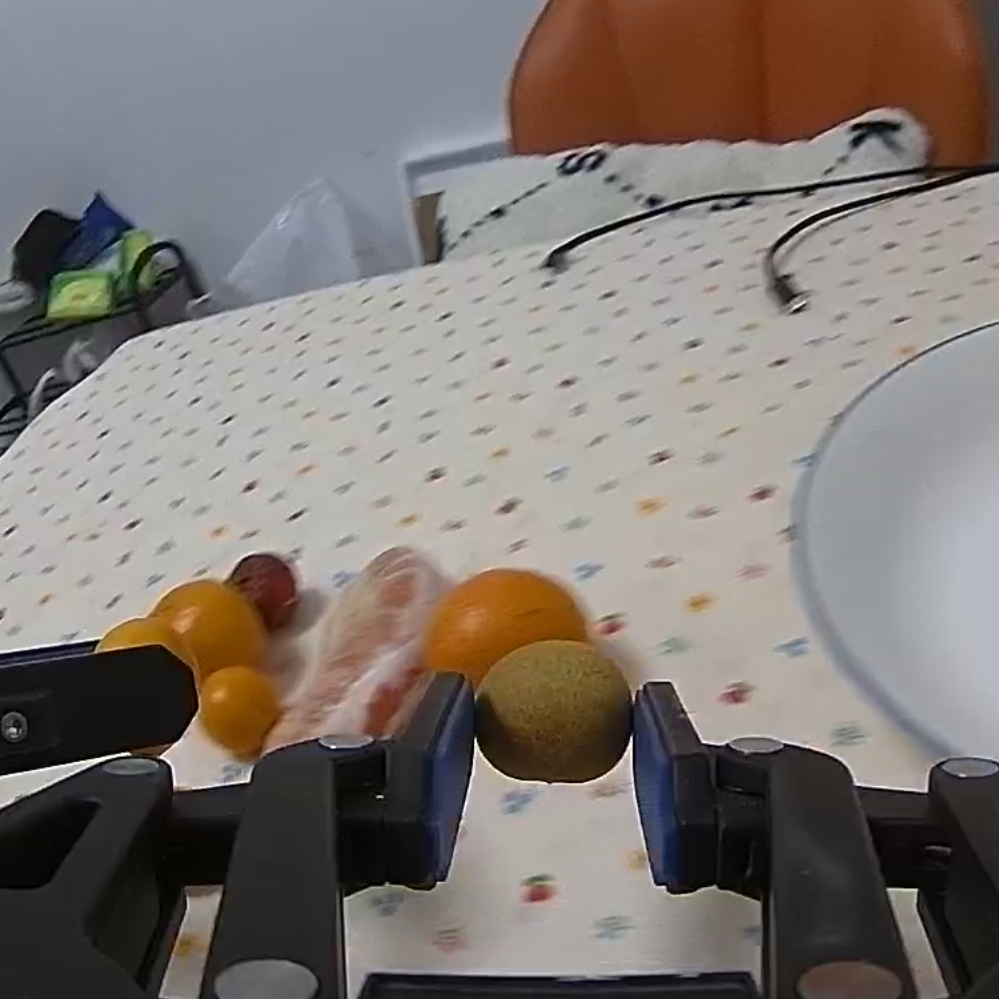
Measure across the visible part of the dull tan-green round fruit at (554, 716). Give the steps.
Actual size ≈ 1.9 cm
Edge pixels: (554, 641), (554, 781)
Size in the image = 781 - 641 = 140 px
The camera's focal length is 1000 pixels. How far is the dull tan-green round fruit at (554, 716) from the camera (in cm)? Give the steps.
Depth = focal length * actual size / size in the image = 1000 * 1.9 / 140 = 13.6 cm
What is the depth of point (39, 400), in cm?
180.0
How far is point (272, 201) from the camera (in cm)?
185.1
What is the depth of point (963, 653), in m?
0.23
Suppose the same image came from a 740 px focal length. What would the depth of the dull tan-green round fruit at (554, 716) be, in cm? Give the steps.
Depth = focal length * actual size / size in the image = 740 * 1.9 / 140 = 10.0 cm
